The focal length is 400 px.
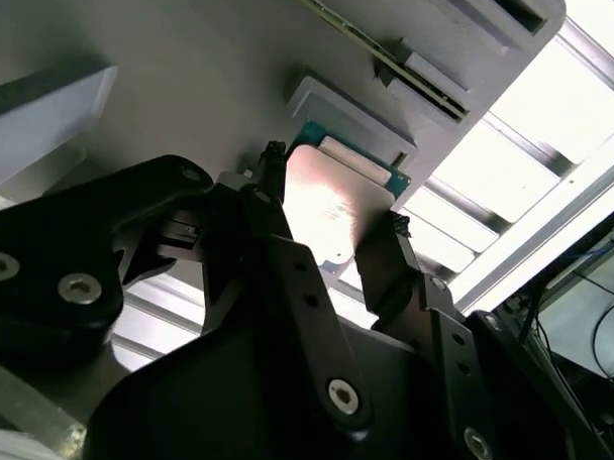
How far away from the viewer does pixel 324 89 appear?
15.7 centimetres

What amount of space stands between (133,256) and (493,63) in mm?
152

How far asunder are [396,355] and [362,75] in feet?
0.39

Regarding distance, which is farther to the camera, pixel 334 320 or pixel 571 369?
pixel 571 369

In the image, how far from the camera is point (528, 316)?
995 millimetres

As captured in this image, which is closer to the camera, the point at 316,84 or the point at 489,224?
the point at 316,84

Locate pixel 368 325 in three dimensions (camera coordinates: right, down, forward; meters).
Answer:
(0.038, 0.060, 0.253)

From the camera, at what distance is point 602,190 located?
0.20 metres

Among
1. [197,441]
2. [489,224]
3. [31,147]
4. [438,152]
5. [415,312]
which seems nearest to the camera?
[197,441]

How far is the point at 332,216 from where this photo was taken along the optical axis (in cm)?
14.8

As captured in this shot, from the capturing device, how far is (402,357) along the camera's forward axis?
0.285ft

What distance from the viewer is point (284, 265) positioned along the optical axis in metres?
0.08

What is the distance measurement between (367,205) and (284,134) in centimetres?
5.6

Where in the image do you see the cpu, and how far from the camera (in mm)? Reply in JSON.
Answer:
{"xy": [331, 214], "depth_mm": 148}

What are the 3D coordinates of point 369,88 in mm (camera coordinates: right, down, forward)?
(26, -59, 167)

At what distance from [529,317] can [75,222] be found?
3.651 feet

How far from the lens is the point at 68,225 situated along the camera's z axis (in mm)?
74

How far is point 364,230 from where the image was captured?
6.00 inches
